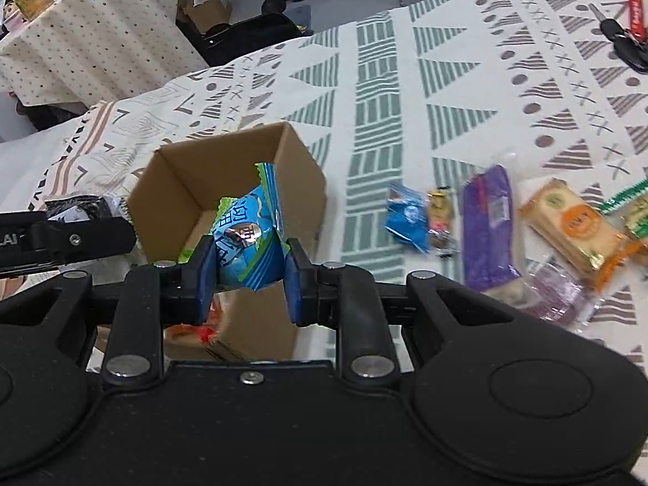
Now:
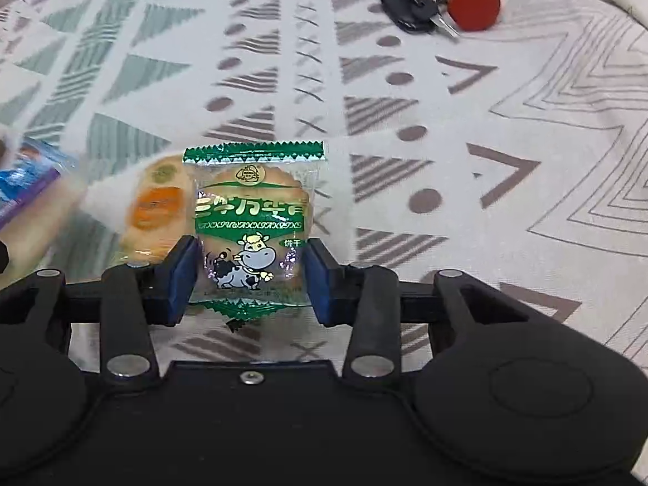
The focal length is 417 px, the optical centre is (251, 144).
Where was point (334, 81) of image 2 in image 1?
[612, 116]
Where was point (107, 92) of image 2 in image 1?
[430, 138]
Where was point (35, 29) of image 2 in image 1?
[286, 84]
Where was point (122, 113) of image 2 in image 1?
[460, 155]
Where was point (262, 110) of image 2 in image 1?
[577, 142]
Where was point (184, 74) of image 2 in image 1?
[496, 119]
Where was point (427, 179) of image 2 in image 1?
out of view
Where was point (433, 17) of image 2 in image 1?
out of view
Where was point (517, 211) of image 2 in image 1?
out of view
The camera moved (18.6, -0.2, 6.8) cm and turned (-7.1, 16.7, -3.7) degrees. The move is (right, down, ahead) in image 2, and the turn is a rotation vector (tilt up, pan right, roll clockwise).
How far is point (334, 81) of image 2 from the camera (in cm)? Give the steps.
Same point in image 1: (612, 116)
Lens distortion: too large to triangulate
Estimated depth ≈ 28.6 cm
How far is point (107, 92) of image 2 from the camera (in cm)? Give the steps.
Same point in image 1: (430, 138)
Lens distortion: too large to triangulate
Estimated depth ≈ 34.9 cm
